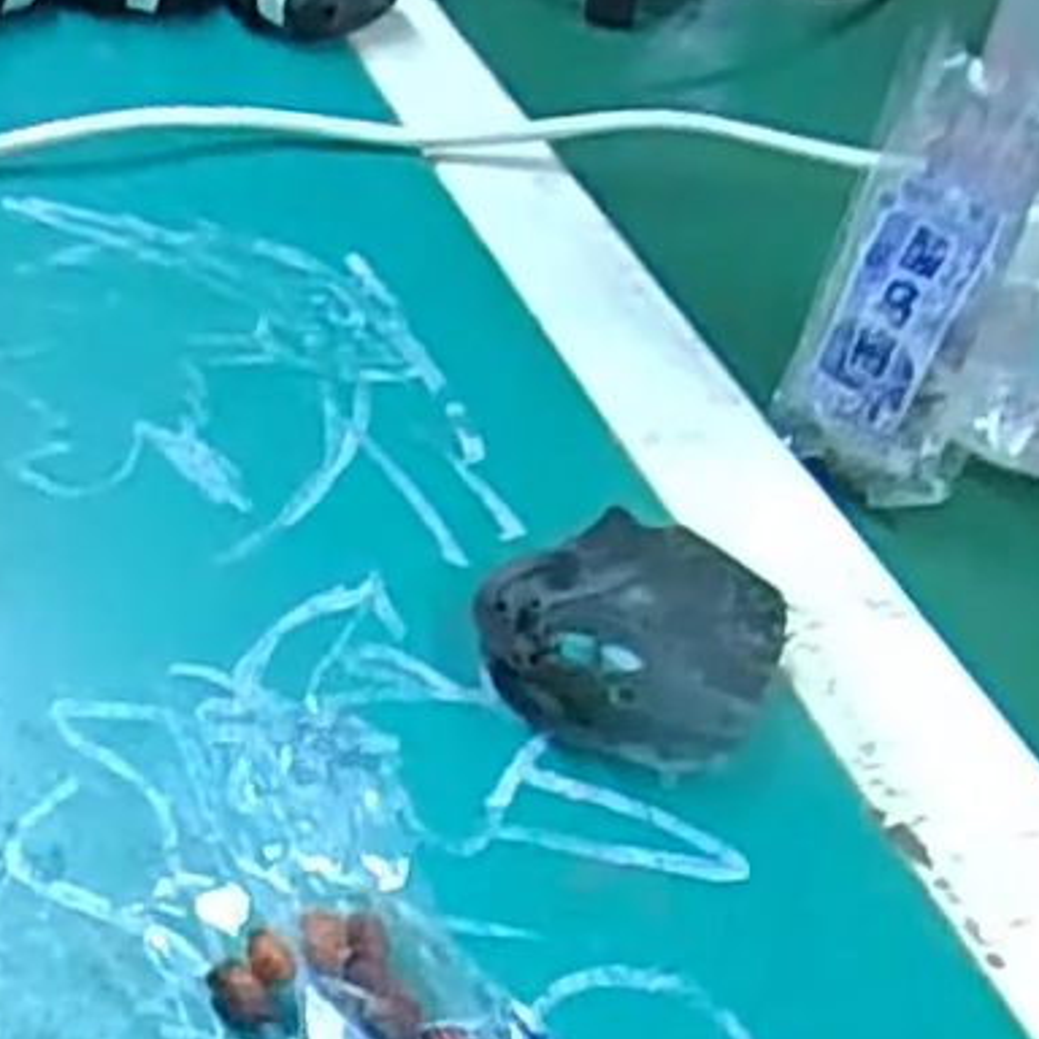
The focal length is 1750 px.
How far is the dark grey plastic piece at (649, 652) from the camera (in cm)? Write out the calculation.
Opposite edges: (473, 622), (787, 622)
Real size ≈ 6.4 cm
Apparent size = 787 - 473 = 314 px
Distance = focal length × real size / apparent size = 1750 × 6.4 / 314 = 35.7 cm
